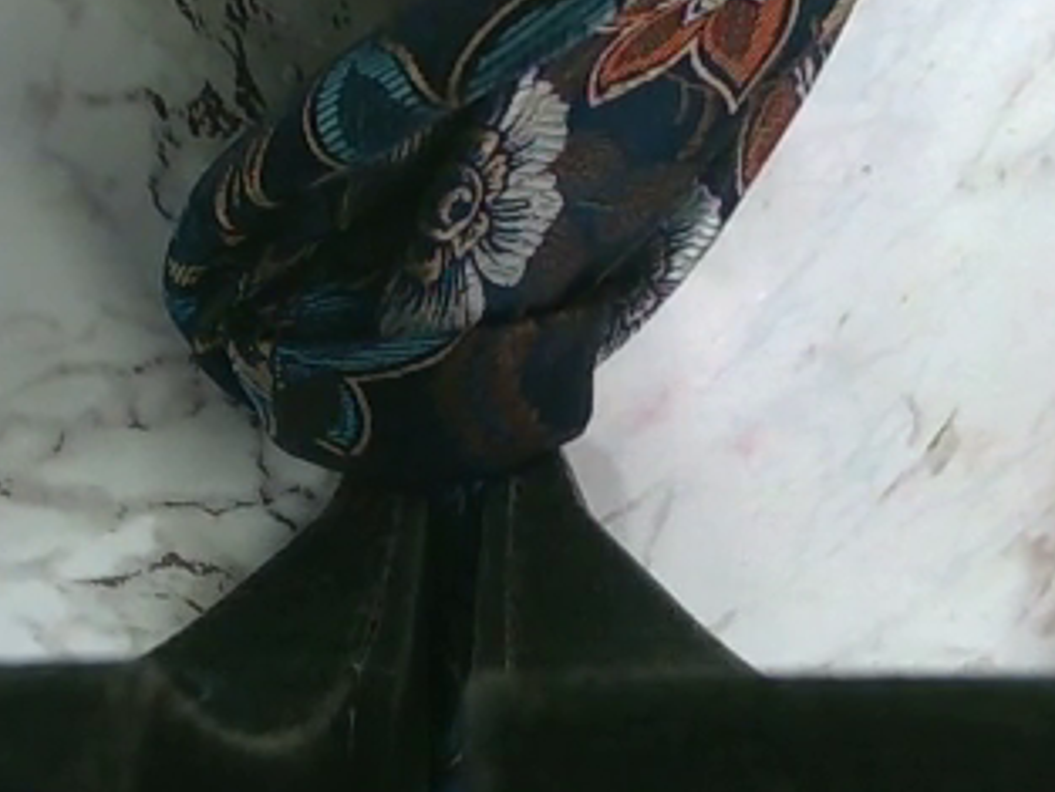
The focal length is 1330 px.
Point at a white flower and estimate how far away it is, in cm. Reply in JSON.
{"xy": [500, 200], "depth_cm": 10.6}
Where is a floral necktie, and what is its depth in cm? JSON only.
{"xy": [409, 261], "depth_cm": 10.7}
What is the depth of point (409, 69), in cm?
9.9
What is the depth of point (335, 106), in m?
0.101
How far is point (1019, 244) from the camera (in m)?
0.171
